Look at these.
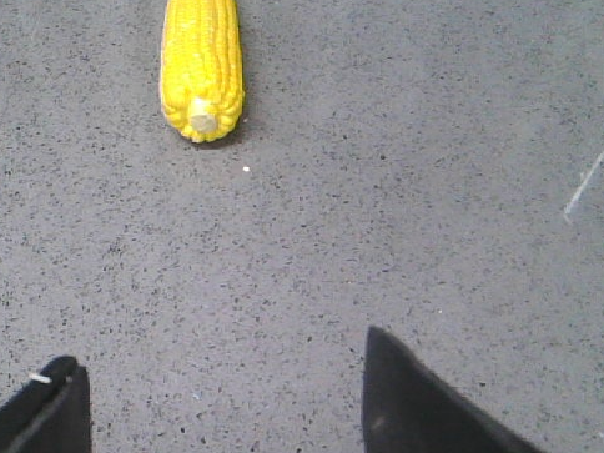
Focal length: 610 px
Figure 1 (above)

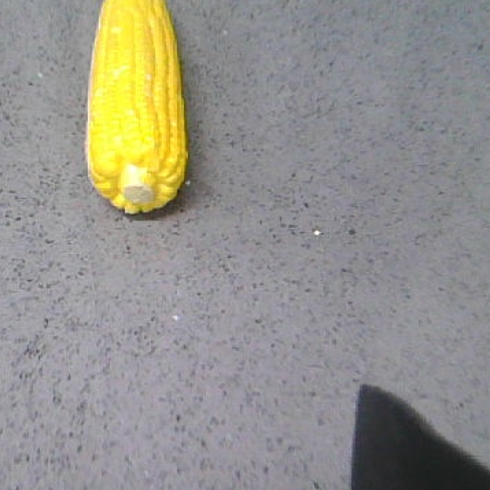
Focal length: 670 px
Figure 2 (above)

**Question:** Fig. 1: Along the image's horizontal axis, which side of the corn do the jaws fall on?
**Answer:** Right

